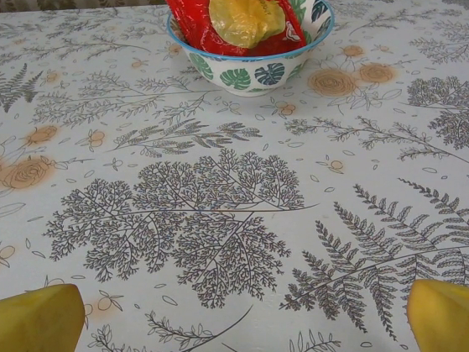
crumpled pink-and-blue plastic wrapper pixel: Not visible
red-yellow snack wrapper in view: Yes
